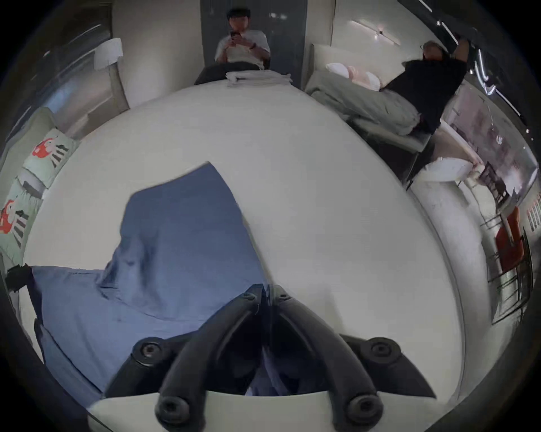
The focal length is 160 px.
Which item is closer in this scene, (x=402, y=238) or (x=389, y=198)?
(x=402, y=238)

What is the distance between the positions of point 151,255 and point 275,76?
32.48 inches

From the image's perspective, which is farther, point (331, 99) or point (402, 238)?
point (331, 99)

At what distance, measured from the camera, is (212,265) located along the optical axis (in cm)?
13.5

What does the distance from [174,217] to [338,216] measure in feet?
0.632

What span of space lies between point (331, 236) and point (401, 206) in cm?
15.3

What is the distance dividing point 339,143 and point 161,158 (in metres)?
0.351

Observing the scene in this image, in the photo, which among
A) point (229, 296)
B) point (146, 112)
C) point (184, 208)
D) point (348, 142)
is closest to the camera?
point (229, 296)

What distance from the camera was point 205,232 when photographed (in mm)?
152

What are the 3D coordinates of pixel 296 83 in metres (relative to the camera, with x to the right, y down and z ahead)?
(0.416, -2.148, 1.979)

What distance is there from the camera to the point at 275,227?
174 mm

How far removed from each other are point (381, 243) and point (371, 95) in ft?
2.415

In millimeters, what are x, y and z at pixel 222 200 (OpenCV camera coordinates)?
(-56, -19, 179)

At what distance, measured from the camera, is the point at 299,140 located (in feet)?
0.908

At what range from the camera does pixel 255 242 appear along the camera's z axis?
0.164 metres

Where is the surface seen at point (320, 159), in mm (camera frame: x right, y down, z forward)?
(84, -96, 247)

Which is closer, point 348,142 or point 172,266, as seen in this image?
point 172,266

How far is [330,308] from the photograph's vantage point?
12.9 centimetres

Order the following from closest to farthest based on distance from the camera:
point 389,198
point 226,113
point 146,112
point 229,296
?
1. point 229,296
2. point 389,198
3. point 226,113
4. point 146,112

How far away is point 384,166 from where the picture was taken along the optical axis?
25.7 centimetres

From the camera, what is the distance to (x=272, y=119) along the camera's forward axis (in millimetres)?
328

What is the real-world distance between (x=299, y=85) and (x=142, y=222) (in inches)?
114.31

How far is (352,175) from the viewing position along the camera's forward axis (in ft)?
0.756
